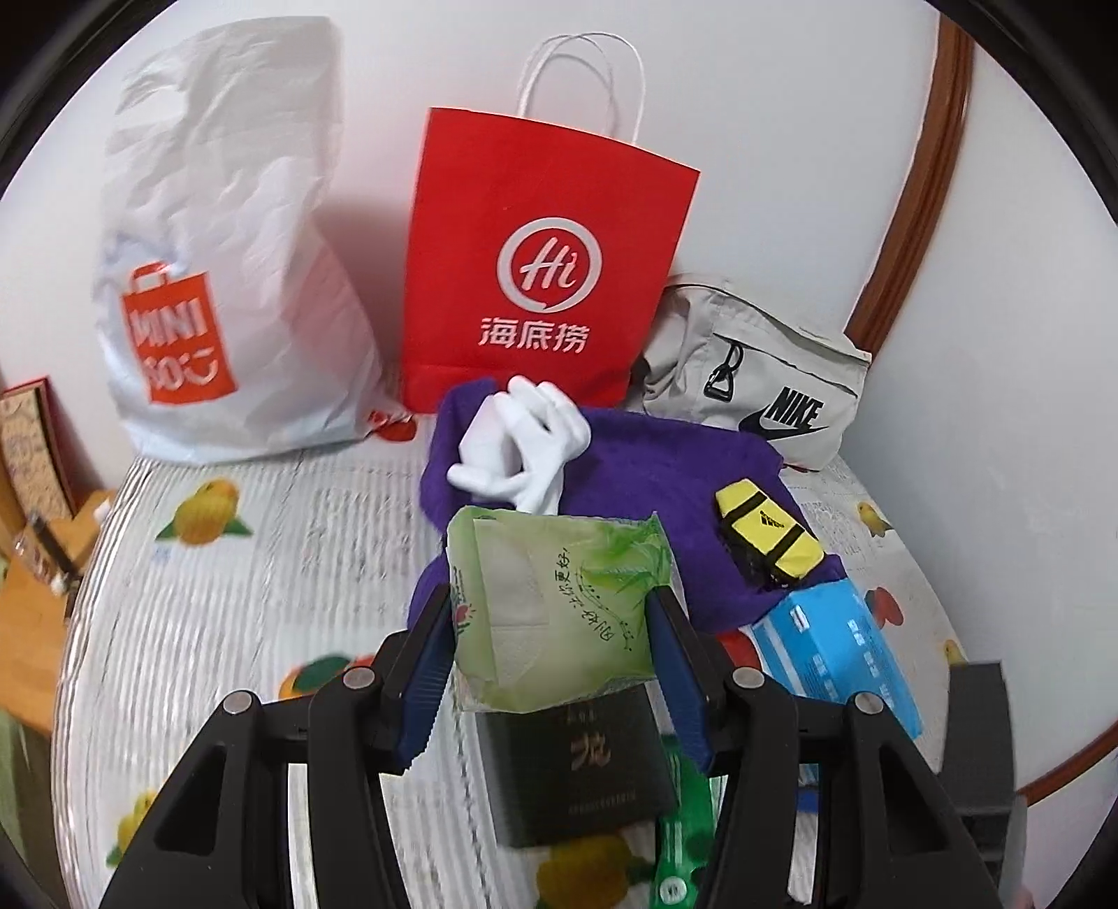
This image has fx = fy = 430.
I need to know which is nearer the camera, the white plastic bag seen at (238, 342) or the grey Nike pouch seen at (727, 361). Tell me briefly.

The white plastic bag.

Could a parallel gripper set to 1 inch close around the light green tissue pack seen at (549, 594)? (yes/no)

no

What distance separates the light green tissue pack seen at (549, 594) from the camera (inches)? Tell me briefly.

4.3 inches from the camera.

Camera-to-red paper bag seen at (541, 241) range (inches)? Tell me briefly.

The depth is 11.6 inches.

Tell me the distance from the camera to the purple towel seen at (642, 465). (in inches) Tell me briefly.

Around 16.0 inches.

